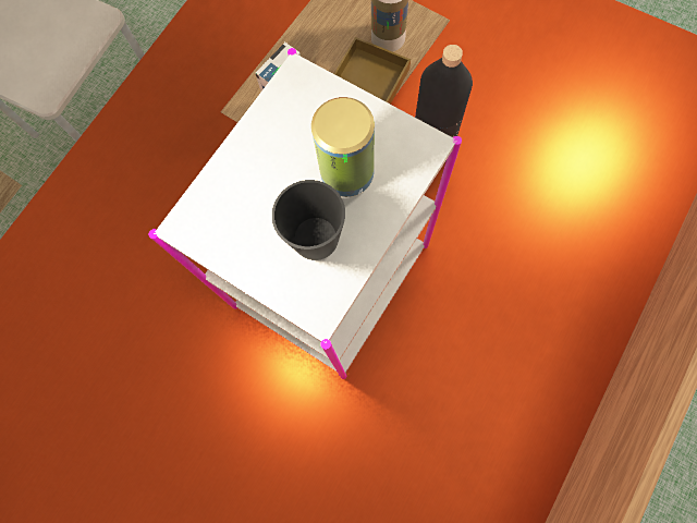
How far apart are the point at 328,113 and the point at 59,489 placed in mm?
870

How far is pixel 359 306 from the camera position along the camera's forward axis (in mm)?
867

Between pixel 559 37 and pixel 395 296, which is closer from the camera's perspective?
pixel 395 296

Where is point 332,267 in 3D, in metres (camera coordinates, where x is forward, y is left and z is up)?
(0.668, 0.019, -0.007)

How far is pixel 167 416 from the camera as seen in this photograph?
1050mm

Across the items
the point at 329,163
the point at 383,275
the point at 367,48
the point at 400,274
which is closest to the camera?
the point at 329,163

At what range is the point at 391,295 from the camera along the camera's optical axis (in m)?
1.08

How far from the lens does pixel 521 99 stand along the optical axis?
1206 mm

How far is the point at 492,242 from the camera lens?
112.0 centimetres

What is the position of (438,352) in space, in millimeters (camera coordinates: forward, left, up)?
(1064, -169, -171)

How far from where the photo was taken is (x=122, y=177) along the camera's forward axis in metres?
1.19

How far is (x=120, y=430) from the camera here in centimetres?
104.6

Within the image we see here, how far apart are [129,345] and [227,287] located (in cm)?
33.5

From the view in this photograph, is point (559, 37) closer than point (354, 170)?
No

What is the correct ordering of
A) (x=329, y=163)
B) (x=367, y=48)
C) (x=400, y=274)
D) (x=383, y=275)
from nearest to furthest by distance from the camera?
1. (x=329, y=163)
2. (x=383, y=275)
3. (x=400, y=274)
4. (x=367, y=48)

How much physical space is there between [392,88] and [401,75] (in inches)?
1.43

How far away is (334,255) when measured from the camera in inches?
26.47

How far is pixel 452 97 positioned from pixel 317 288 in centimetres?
45.9

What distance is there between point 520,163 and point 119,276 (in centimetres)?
84.2

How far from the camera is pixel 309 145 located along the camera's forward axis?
2.343ft

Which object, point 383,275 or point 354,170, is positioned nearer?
point 354,170

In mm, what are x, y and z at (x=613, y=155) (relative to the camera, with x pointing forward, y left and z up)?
(1162, -544, 218)

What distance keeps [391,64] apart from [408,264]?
0.46 meters
